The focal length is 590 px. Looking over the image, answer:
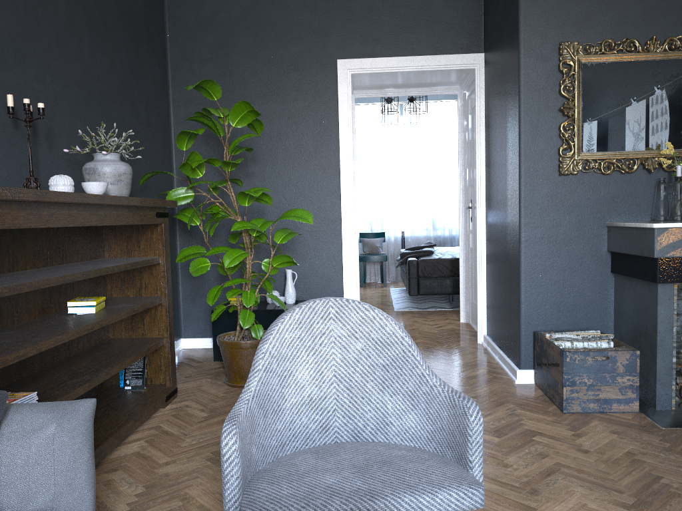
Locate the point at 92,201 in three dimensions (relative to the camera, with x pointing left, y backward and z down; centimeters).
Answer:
(102, -243, -26)

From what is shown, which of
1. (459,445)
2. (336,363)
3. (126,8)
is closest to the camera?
(459,445)

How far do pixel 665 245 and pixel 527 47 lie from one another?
4.58 feet

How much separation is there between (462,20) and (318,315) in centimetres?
367

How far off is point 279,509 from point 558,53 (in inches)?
124

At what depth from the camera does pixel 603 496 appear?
2.16 metres

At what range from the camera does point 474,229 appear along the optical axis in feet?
17.6

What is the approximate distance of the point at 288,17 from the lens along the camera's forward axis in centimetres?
465

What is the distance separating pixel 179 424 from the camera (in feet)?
10.0

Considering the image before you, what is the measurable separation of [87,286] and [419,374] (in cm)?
229

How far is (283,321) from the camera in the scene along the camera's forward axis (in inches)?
64.1

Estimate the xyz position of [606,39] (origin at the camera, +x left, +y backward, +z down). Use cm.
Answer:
(-153, -341, -130)

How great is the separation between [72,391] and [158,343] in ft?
3.08

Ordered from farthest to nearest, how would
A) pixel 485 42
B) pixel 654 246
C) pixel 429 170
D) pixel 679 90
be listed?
pixel 429 170 > pixel 485 42 > pixel 679 90 > pixel 654 246

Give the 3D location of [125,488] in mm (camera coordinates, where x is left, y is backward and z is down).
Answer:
(852, -2336, 883)

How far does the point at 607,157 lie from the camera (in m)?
3.47

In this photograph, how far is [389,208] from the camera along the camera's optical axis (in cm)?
919

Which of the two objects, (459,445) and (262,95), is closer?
(459,445)

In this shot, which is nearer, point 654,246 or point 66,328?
point 66,328

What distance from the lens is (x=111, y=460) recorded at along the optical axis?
2.62 meters

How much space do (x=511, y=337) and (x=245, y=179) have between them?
2398 mm

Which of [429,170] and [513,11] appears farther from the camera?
[429,170]

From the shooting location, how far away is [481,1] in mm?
4555
